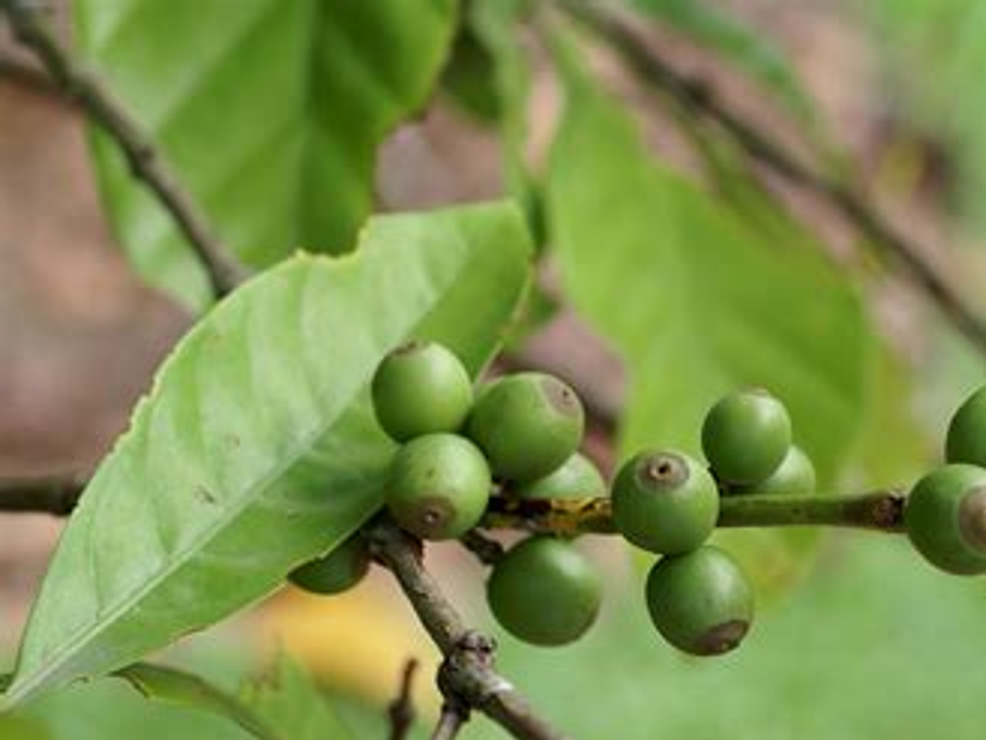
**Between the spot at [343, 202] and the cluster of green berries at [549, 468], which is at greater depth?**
the spot at [343, 202]

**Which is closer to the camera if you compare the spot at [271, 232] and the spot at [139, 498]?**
the spot at [139, 498]

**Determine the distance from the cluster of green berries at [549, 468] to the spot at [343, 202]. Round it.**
about 16 cm

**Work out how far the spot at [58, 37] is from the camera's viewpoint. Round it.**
about 54 cm

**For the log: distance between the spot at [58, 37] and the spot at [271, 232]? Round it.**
about 5 cm

